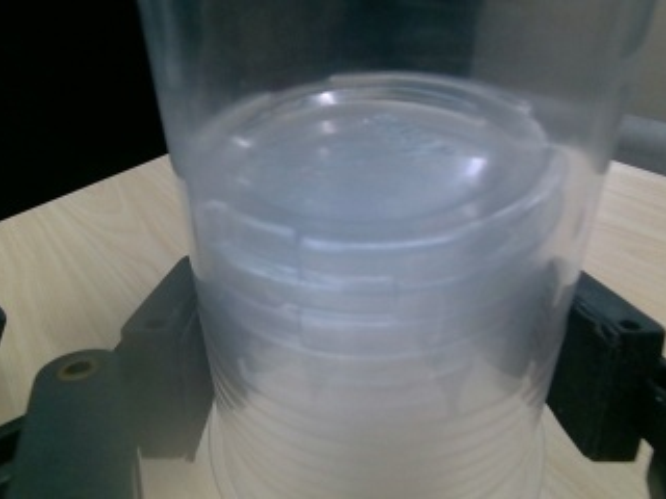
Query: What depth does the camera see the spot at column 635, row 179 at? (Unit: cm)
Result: It's 37.0 cm away.
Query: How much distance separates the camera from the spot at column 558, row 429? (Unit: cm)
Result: 21.5 cm from the camera.
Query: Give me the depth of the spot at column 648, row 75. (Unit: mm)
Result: Looks like 1286 mm.
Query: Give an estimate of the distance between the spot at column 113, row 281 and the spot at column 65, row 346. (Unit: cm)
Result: Looks like 6.0 cm.
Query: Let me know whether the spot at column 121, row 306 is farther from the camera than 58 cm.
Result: no
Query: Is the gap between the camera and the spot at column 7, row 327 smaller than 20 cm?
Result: no
